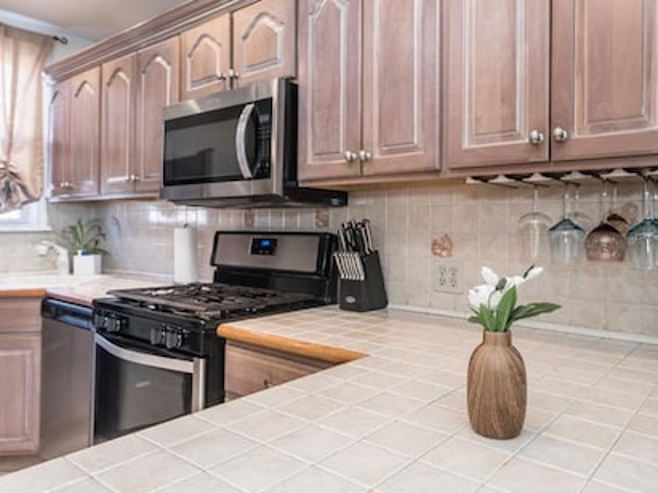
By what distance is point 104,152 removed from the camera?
2.95m

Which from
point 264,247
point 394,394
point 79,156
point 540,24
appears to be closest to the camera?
point 394,394

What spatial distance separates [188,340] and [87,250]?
6.51 feet

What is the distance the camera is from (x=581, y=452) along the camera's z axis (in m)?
0.78

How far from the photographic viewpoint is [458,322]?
5.91 feet

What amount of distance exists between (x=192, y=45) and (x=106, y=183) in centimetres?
101

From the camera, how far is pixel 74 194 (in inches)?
125

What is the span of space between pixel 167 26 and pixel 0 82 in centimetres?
132

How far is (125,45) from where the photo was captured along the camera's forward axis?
2.78m

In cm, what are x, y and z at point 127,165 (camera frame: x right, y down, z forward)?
(-108, -44, 279)

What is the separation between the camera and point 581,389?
1068 millimetres

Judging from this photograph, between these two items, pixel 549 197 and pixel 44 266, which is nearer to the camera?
pixel 549 197

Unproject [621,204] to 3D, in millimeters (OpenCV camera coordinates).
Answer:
(903, -131, 1491)

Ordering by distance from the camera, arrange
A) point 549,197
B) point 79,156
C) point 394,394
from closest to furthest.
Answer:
point 394,394, point 549,197, point 79,156

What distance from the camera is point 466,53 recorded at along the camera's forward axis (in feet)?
4.82

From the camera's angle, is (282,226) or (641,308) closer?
(641,308)

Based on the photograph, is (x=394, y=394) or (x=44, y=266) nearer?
(x=394, y=394)

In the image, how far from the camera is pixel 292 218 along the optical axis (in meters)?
2.48

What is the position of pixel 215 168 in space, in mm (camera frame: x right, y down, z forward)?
(-485, -341, 2217)

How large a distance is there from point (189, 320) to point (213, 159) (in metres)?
0.76

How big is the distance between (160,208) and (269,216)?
94 centimetres

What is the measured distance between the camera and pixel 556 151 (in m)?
1.31

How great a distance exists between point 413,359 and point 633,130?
0.79 meters
